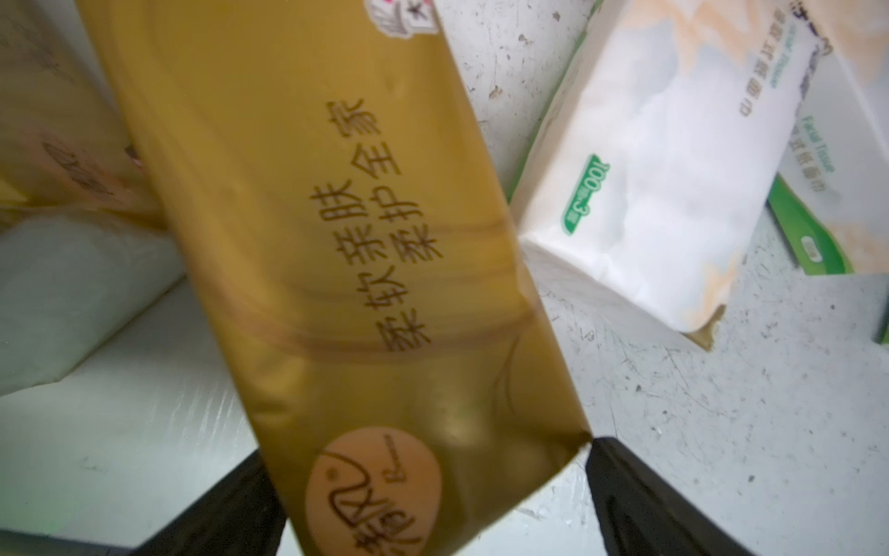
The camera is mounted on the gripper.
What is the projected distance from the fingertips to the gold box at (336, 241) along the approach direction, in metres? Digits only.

0.006

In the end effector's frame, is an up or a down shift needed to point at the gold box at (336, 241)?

up

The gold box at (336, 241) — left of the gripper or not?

yes

